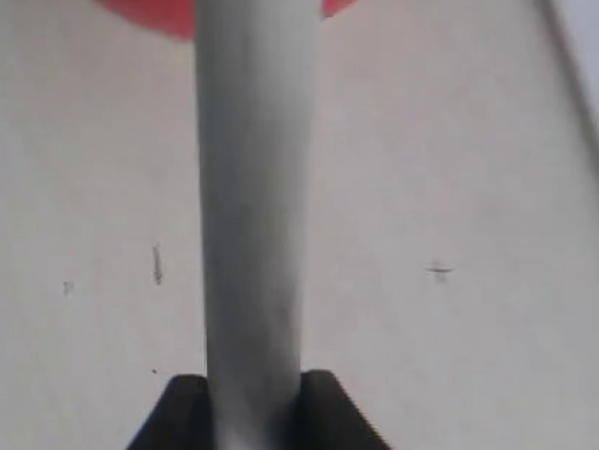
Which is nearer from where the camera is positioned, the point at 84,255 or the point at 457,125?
the point at 84,255

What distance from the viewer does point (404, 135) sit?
0.895ft

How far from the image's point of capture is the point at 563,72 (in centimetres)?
28.8

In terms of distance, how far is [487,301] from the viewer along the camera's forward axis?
0.274 meters

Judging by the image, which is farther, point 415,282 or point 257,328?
point 415,282

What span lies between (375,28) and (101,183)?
4.69 inches

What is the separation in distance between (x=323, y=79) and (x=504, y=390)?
134mm

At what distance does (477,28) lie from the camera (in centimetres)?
28.3

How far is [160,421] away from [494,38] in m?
0.232

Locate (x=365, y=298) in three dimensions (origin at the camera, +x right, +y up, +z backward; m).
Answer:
(0.024, -0.027, -0.264)

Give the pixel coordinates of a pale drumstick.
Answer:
(250, 131)

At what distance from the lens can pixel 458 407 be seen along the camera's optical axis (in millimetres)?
268

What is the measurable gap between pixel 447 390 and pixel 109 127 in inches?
6.16

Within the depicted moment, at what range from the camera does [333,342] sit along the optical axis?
26.0 centimetres

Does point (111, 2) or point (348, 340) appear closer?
point (111, 2)

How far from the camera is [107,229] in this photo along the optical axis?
246mm

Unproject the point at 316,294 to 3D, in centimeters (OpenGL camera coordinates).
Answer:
(0.6, -2.5, -26.0)

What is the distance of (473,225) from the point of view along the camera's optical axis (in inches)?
10.83
